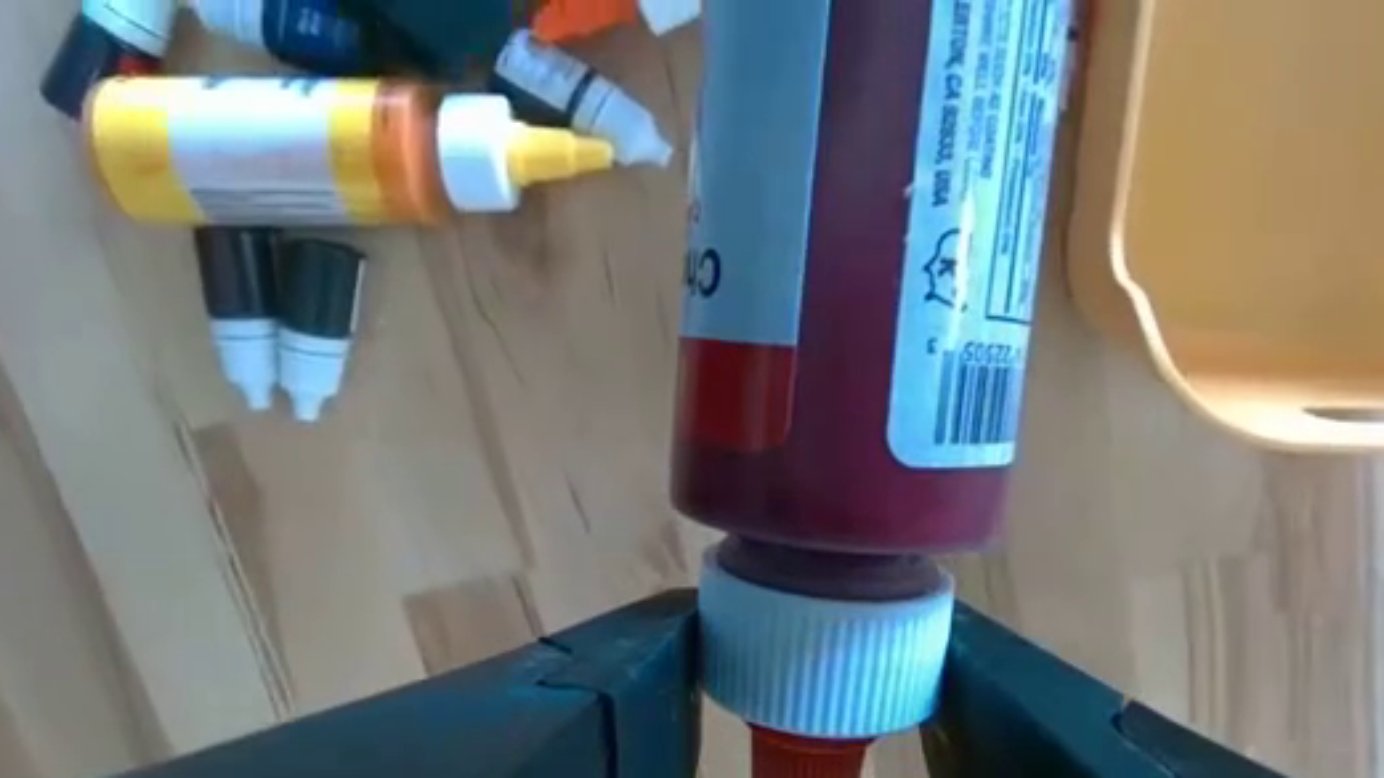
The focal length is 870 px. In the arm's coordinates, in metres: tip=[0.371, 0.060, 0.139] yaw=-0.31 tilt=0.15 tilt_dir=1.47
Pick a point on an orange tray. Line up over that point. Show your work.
Orange tray: pixel (1358, 240)
Where the gripper would land: (817, 626)
Offset right in the picture ≈ 0.154 m
Offset up in the picture ≈ 0.057 m
Picture right, in the arm's axes = (cos(yaw), sin(yaw)) = (cos(-0.31), sin(-0.31)) = (0.952, -0.305)
Picture up, in the arm's axes = (-sin(yaw), cos(yaw)) = (0.305, 0.952)
Move = offset right * picture right + offset up * picture up = 0.154 * (0.952, -0.305) + 0.057 * (0.305, 0.952) = (0.164, 0.007) m
Target = tip + move = (0.371, 0.060) + (0.164, 0.007) = (0.535, 0.067) m
Distance to move = sqrt(0.164^2 + 0.007^2) = 0.164 m
Lined up already (within 0.02 m)? 0.164 >= 0.02, so no
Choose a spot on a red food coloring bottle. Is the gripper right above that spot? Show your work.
Red food coloring bottle: pixel (854, 266)
Where the gripper would land: (817, 626)
Offset right in the picture ≈ -0.001 m
Offset up in the picture ≈ 0.043 m
Picture right, in the arm's axes = (cos(yaw), sin(yaw)) = (cos(-0.31), sin(-0.31)) = (0.952, -0.305)
Picture up, in the arm's axes = (-sin(yaw), cos(yaw)) = (0.305, 0.952)
Move = offset right * picture right + offset up * picture up = -0.001 * (0.952, -0.305) + 0.043 * (0.305, 0.952) = (0.012, 0.041) m
Target = tip + move = (0.371, 0.060) + (0.012, 0.041) = (0.383, 0.101) m
Distance to move = sqrt(0.012^2 + 0.041^2) = 0.043 m
Lined up (within 0.02 m)? 0.043 >= 0.02, so no
